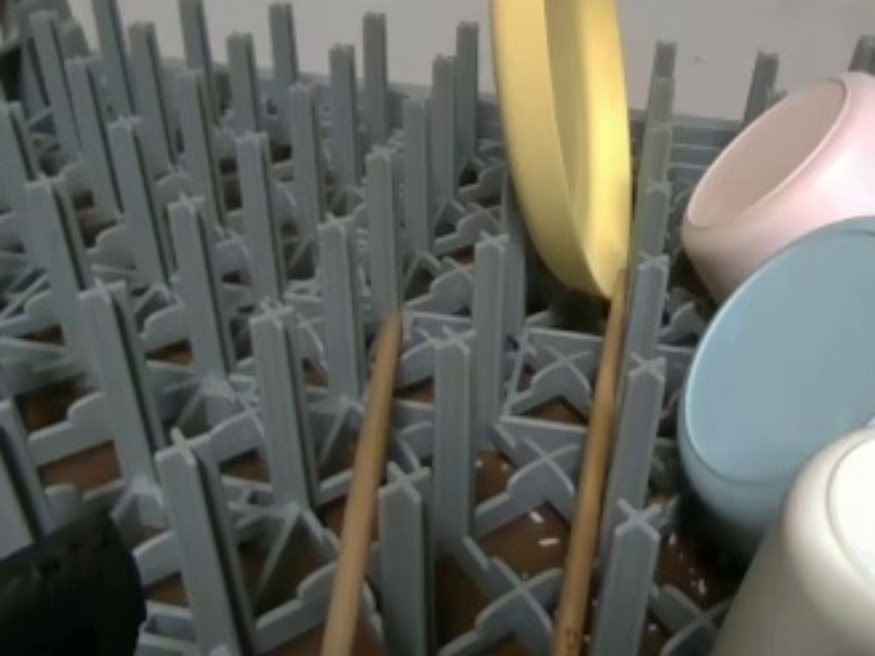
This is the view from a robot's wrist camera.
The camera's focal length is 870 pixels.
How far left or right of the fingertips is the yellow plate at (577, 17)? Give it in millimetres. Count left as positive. -23
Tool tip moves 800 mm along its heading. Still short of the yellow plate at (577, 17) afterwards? nope
